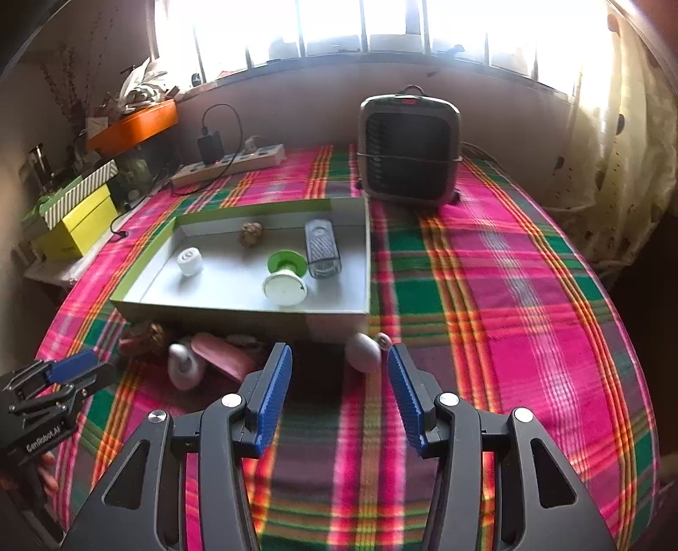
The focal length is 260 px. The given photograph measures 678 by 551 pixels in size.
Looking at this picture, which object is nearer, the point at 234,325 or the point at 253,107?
the point at 234,325

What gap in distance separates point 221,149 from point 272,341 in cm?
48.9

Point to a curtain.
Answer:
(615, 140)

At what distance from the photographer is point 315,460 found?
0.125 meters

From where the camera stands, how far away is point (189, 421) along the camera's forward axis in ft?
0.221

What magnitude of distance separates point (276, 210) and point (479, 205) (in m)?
0.260

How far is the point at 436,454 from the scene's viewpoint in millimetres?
62

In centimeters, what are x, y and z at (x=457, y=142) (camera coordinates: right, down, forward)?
(12.9, -15.2, 22.8)

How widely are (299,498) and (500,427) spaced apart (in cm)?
11.3

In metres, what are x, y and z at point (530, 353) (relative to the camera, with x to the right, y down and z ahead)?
(0.147, 0.052, 0.153)

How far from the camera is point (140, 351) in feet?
0.577

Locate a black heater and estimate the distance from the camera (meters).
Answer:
(409, 148), 0.248 meters

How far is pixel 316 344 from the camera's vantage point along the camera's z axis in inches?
7.18

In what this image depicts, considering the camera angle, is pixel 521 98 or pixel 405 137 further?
pixel 521 98

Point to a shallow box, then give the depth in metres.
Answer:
(237, 312), 0.161 metres

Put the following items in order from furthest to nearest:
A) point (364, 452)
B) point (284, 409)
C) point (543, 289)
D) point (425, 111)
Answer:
point (425, 111) → point (543, 289) → point (284, 409) → point (364, 452)

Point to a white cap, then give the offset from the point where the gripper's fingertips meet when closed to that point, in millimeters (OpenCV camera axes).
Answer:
(189, 262), offset (-151, -59, 105)

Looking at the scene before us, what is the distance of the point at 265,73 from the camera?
44.7 centimetres

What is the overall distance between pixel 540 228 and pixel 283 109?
1.868 ft

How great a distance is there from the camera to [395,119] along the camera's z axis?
23.2 centimetres

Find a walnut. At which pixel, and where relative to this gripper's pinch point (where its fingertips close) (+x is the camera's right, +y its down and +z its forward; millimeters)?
[251,232], offset (-87, -89, 121)

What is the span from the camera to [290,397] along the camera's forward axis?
0.155 metres

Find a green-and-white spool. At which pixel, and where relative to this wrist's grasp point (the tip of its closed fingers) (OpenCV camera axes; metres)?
(285, 278), offset (-0.039, -0.041, 0.063)
